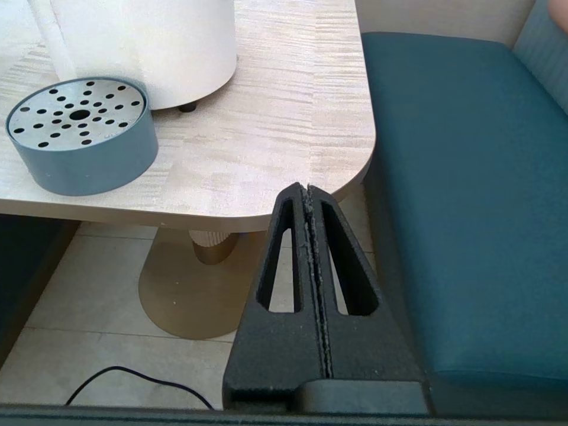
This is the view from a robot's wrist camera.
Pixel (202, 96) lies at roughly 42.0 centimeters from the camera.
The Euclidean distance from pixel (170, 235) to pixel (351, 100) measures 89.6 centimeters.
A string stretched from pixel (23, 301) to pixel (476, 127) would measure 123.6 centimeters.
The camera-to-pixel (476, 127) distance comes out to 95.4 centimeters.
